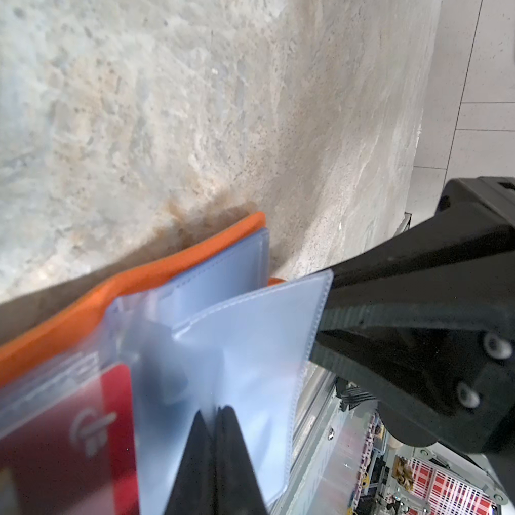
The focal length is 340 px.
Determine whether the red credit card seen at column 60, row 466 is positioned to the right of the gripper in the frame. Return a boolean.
false
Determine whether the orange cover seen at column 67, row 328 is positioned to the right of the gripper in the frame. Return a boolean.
false
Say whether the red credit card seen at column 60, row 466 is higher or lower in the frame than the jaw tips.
lower
